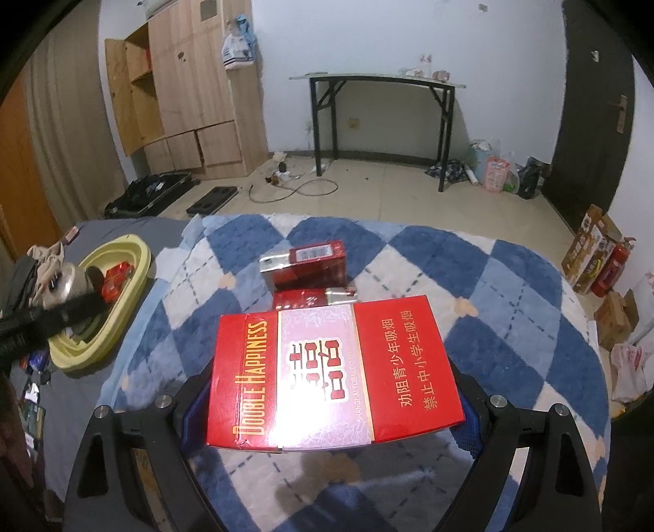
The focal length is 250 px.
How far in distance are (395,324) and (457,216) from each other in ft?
4.497

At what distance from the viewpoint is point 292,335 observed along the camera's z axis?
0.091 m

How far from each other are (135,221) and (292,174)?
4.403ft

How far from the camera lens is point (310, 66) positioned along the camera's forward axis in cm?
133.9

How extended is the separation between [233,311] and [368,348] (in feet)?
0.763

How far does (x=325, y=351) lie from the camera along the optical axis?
0.086 meters

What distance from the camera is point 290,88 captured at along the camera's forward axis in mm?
1499

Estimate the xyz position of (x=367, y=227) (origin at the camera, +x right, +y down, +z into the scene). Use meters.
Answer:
(0.053, -0.075, 0.356)

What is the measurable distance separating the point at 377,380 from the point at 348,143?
201.3 centimetres

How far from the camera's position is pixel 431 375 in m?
0.077

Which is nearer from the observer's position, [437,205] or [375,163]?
[437,205]

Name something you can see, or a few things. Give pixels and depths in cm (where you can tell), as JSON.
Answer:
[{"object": "light wooden wardrobe", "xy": [191, 90], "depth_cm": 118.9}, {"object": "dark door", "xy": [592, 110]}, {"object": "black-legged folding table", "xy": [379, 78], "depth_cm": 101.1}, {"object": "pale tiled floor", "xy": [388, 196], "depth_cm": 137.2}, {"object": "red Double Happiness box", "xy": [327, 368], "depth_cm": 8.2}, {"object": "loose cable", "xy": [302, 189]}]

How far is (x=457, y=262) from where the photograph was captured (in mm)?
296

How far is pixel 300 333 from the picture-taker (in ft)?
0.299

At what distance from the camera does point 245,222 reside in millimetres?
394

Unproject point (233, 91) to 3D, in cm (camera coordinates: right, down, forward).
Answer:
(-65.3, -125.7, 125.0)

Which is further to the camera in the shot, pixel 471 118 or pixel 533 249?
pixel 471 118

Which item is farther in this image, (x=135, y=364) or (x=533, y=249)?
(x=533, y=249)
